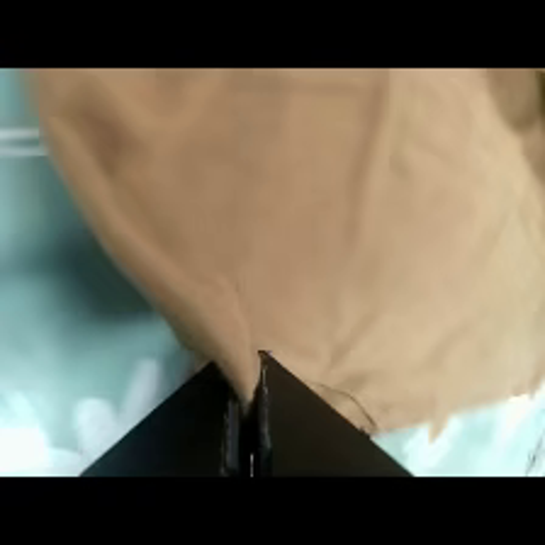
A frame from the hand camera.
Distance (the spot at column 54, row 181, the spot at column 142, row 400) (centimeters): 8.6
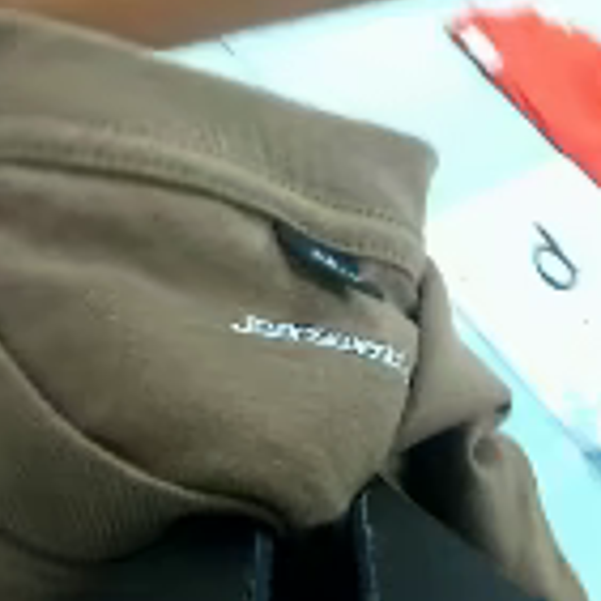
Distance (the spot at column 539, row 424, the spot at column 330, row 36) (centimeters): 47.8
